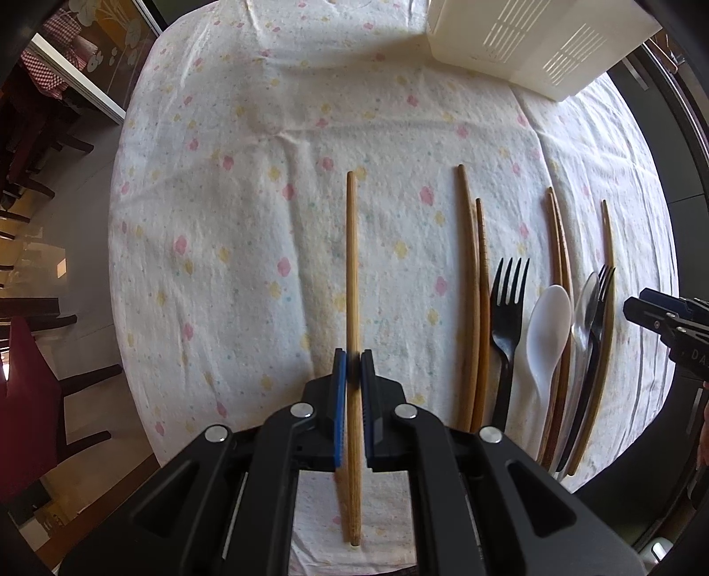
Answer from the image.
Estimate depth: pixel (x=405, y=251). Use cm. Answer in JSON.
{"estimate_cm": 14.0}

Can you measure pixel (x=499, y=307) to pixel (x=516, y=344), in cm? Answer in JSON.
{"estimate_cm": 2.6}

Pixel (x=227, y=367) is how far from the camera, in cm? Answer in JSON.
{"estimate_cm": 13.7}

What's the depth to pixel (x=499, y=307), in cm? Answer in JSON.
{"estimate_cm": 13.9}

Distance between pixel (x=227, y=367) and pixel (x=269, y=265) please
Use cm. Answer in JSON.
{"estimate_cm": 6.2}

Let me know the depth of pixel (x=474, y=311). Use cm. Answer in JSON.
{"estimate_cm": 14.0}

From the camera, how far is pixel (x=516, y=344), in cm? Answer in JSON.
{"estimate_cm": 13.8}

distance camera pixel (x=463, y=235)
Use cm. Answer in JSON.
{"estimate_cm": 14.1}

